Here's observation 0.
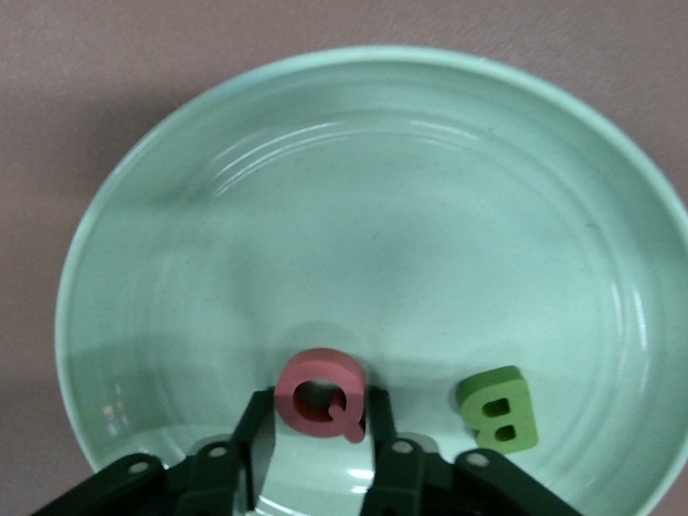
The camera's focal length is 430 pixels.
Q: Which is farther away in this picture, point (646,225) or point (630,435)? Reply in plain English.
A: Point (630,435) sits farther back.
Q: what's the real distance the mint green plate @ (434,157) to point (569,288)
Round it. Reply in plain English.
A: I'd say 6 cm.
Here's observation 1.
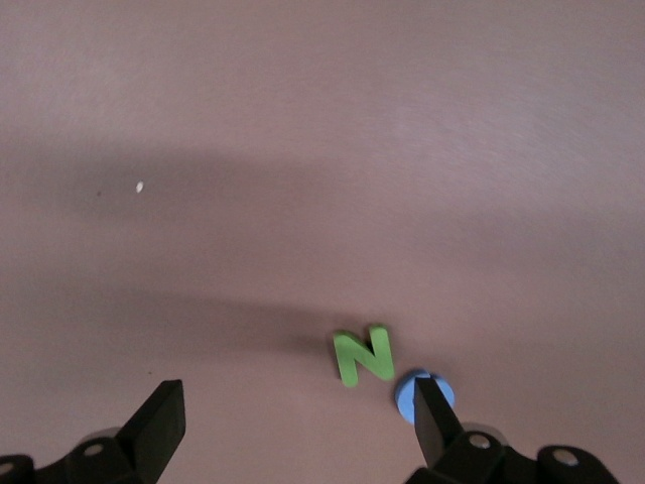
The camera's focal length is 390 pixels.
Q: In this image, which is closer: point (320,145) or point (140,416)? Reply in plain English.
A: Looks like point (140,416).
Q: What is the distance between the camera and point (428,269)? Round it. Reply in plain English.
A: The camera is 21 cm from point (428,269).
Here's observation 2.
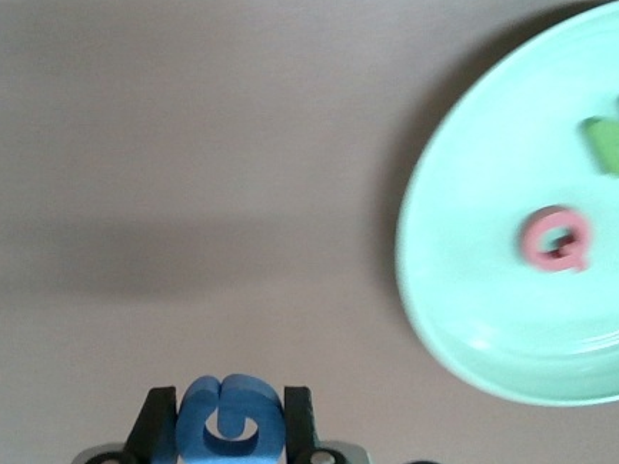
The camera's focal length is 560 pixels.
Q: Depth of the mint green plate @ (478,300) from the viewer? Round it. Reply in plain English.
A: That's 29 cm.
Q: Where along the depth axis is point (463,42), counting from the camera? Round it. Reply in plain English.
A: Its depth is about 24 cm.
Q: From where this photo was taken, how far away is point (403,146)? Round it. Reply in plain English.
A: 26 cm.
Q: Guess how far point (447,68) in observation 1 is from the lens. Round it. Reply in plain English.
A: I'd say 19 cm.
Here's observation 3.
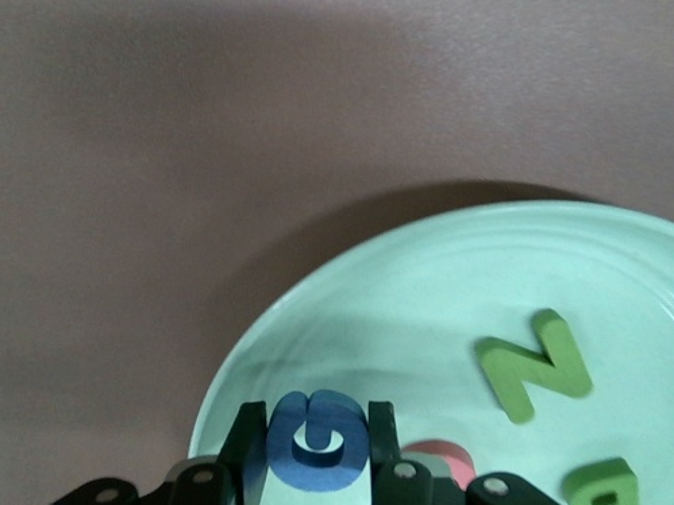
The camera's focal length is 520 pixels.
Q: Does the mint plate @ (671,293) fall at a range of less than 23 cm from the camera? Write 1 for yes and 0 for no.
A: 1
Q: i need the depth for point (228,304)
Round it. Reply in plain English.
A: The camera is 17 cm from point (228,304).
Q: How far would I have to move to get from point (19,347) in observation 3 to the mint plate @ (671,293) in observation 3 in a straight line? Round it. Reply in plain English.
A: It's about 21 cm.
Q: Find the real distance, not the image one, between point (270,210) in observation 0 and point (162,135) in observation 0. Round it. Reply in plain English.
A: Close to 4 cm.
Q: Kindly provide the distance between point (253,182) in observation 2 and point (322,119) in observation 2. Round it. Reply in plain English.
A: Approximately 4 cm.
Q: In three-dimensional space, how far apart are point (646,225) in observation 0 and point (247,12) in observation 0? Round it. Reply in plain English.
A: I'd say 13 cm.
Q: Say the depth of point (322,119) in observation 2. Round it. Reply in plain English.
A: About 25 cm from the camera.
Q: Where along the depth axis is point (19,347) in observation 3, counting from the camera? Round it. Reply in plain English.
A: It's 17 cm away.
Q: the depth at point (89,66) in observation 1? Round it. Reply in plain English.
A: The depth is 19 cm.
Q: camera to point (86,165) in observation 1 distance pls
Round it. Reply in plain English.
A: It's roughly 20 cm from the lens.
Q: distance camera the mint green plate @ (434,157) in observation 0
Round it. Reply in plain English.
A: 13 cm or so.
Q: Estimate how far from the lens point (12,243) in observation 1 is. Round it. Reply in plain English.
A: Approximately 21 cm.
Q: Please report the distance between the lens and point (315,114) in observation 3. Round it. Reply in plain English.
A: I'd estimate 15 cm.
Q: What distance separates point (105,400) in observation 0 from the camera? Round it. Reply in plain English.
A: 14 cm or so.
